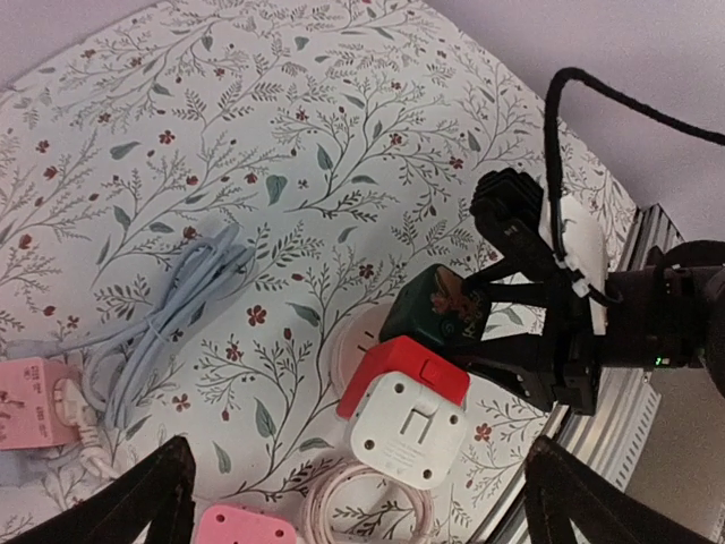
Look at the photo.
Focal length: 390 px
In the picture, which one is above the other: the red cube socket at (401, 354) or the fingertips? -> In the picture, the red cube socket at (401, 354) is above the fingertips.
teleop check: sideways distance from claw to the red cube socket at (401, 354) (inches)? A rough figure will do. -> About 1 in right, I think.
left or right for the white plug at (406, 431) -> That's right.
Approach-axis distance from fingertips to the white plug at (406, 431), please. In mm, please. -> 82 mm from the fingertips.
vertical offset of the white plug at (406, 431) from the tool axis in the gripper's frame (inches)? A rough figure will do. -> Move the gripper 3 in down.
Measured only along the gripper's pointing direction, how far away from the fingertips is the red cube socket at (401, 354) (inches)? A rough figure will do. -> Approx. 5 in.
